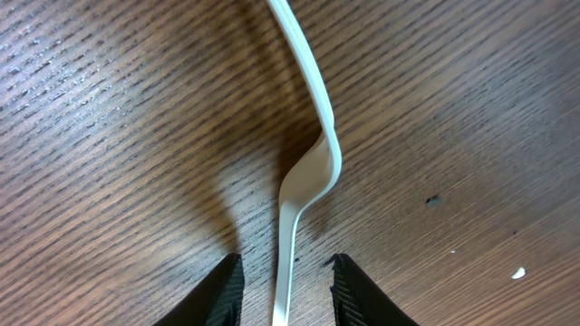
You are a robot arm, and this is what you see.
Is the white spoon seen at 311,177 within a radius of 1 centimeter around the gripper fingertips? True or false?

False.

